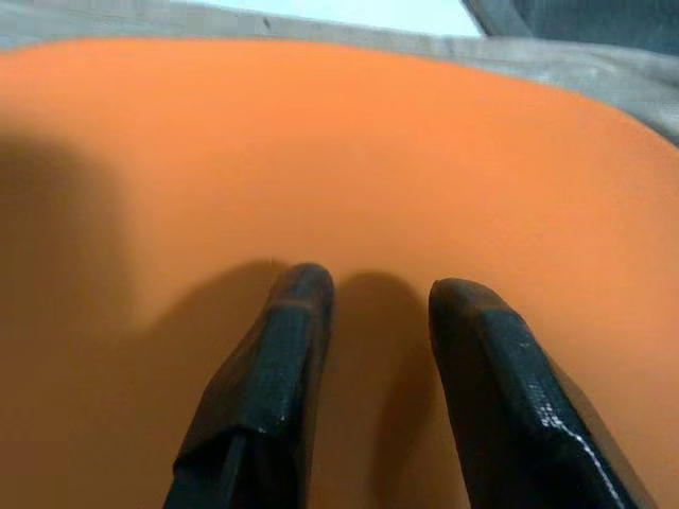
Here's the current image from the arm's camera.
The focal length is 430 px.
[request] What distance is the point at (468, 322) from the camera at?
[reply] approx. 2.9 inches
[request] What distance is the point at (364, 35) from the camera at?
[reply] approx. 8.7 inches
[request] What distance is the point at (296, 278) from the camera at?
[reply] approx. 3.4 inches
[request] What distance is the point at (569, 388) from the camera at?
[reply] approx. 2.5 inches
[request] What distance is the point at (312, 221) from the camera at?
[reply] approx. 4.8 inches
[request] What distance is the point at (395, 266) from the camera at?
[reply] approx. 4.6 inches
